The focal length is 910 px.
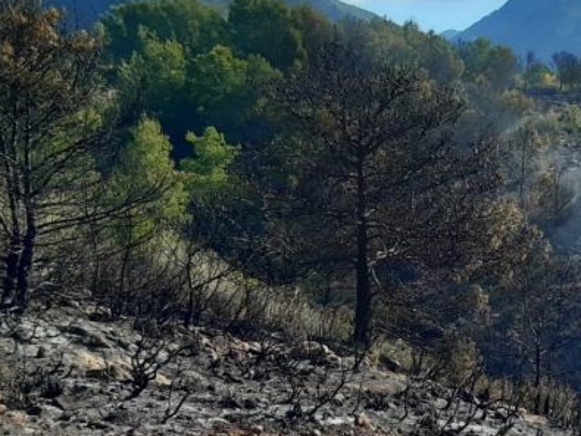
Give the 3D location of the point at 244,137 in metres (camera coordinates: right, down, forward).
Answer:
(-1.39, -2.58, 30.78)

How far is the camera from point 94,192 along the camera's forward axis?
13218mm

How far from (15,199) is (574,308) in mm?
15987

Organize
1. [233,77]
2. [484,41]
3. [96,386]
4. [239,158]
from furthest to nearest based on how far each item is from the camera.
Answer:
[484,41] → [233,77] → [239,158] → [96,386]

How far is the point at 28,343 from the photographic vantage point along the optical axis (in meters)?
10.5

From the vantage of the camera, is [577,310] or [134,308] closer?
[134,308]

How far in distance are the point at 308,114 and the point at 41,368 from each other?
8742 mm

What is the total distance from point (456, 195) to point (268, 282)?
406cm

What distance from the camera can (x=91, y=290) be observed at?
13.8 meters

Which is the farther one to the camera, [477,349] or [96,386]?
[477,349]

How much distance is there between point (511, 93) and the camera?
45.4 meters

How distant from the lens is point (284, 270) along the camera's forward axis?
1748cm

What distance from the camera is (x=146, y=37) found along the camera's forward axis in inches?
1576

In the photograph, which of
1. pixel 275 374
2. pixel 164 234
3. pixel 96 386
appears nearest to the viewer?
pixel 96 386

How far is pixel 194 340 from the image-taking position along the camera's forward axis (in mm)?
11758

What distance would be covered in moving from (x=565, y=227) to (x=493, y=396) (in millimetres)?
20379

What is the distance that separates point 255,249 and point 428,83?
621cm

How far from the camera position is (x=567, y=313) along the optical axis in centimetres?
2353

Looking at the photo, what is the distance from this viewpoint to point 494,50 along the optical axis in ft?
194

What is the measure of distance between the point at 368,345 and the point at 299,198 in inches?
126

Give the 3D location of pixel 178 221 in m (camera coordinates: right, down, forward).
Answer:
(-2.20, 0.11, 19.14)

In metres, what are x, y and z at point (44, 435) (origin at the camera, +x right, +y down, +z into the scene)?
(-1.97, 1.78, 7.67)

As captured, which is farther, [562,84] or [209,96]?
[562,84]
